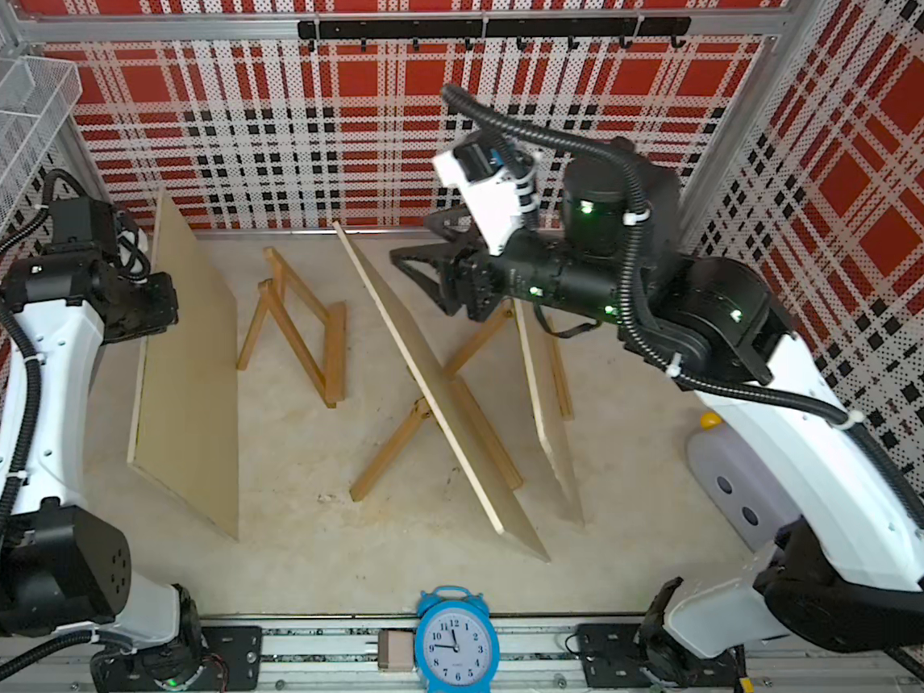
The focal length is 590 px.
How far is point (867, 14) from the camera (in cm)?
79.5
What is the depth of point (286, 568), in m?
0.83
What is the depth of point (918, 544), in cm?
38.4
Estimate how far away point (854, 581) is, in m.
0.42
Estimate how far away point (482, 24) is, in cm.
89.5
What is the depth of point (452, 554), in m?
0.83
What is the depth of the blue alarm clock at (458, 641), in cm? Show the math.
Real size: about 10.2 cm
Opposite edges: (417, 641), (498, 641)
Size in the image = 498 - 417 = 81 px
Depth = focal length * real size / size in the image = 590 * 10.2 / 81 = 74.3 cm
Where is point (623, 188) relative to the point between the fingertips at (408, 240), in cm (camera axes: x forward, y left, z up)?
-18.3, -12.5, 1.7
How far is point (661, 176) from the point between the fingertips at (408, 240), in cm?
23.7
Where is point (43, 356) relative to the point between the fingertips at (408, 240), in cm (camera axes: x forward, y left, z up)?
-7.9, 29.9, -10.1
